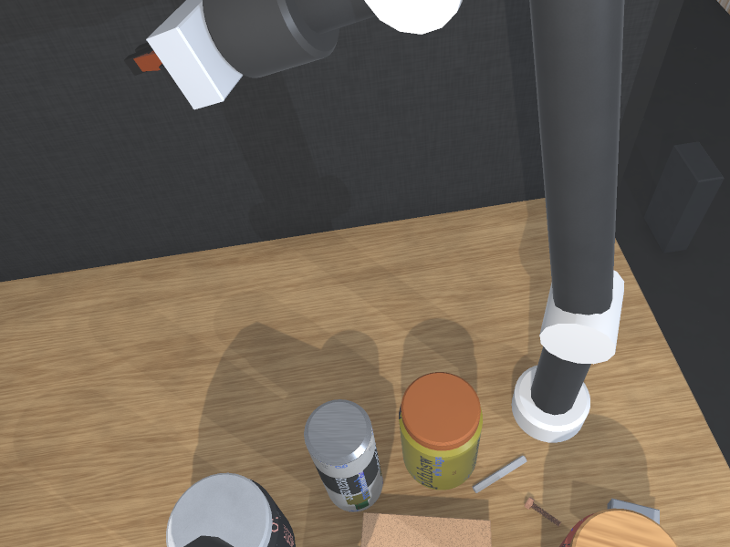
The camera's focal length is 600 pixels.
which is nearer, the bolt at 547,515 or the can at 345,454 Answer: the can
what is distance of the jar at 440,429 to the camera
Report lengths in centimeters. Answer: 48.0 cm
In this photo, does the surface at 430,408 lie less than 71 cm from the point the shot was taken from? Answer: yes
Tell me how far into the scene the surface at 254,60 sits, measured from the camera. Report lengths in centimeters. Answer: 34.7 cm
